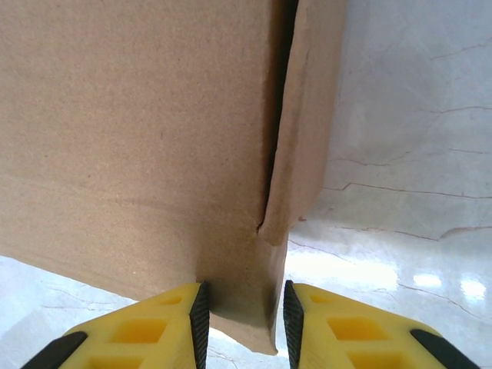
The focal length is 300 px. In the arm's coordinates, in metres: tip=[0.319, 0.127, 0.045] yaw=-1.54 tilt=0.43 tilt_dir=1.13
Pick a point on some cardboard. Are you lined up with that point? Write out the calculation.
Cardboard: at (164, 124)
Where the gripper would land: (247, 299)
Error right in the picture ≈ -0.022 m
Error up in the picture ≈ 0.053 m
Picture right, in the arm's axes = (cos(yaw), sin(yaw)) = (cos(-1.54), sin(-1.54)) = (0.031, -1.000)
Picture up, in the arm's axes = (-sin(yaw), cos(yaw)) = (1.000, 0.031)
Move = error right * picture right + error up * picture up = -0.022 * (0.031, -1.000) + 0.053 * (1.000, 0.031) = (0.052, 0.024) m
Target = tip + move = (0.319, 0.127) + (0.052, 0.024) = (0.371, 0.151) m
Length of the move = sqrt(0.052^2 + 0.024^2) = 0.057 m
Lined up (within 0.02 m)? 0.057 >= 0.02, so no
